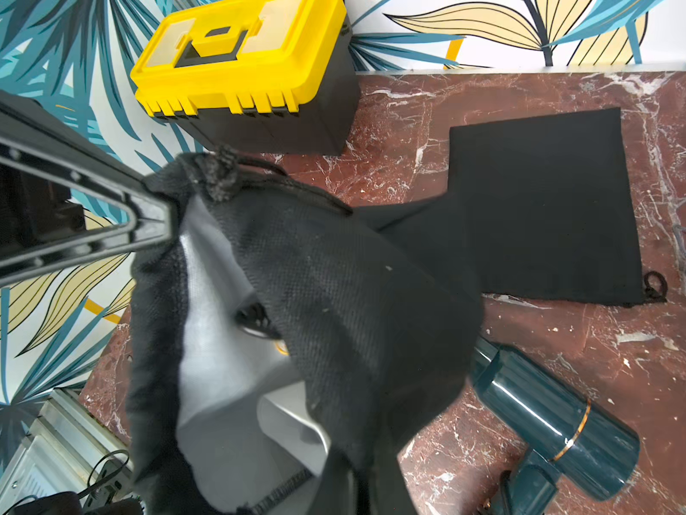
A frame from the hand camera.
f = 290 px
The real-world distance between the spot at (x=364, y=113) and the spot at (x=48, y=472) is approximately 77.4 cm.
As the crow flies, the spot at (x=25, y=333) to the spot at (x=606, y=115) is 94.3 cm.
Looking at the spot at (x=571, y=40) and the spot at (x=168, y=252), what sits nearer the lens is the spot at (x=168, y=252).
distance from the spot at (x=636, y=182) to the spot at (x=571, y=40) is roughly 22.7 cm
